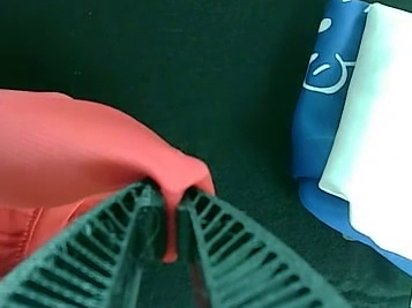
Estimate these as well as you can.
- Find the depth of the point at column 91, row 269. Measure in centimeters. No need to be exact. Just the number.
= 10
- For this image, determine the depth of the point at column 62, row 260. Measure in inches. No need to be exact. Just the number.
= 4
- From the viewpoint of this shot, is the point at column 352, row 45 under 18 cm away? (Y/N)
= N
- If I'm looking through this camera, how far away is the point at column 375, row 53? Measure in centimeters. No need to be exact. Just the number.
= 27
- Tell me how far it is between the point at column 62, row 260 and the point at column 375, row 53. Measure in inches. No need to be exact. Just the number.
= 8
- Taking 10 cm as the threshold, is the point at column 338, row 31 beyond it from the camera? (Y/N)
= Y
